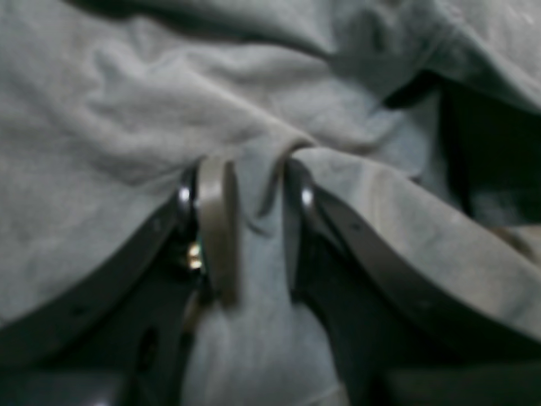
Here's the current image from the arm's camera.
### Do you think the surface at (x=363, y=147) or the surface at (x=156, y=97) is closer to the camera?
the surface at (x=156, y=97)

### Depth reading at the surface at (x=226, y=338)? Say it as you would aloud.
ten centimetres

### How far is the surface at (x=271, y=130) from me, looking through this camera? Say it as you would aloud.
eleven centimetres

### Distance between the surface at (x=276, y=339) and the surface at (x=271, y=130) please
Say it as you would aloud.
seven centimetres

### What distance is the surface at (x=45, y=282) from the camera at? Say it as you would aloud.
nine centimetres

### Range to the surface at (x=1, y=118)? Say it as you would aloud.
nine centimetres

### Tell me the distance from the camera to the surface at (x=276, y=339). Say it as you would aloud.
ten centimetres

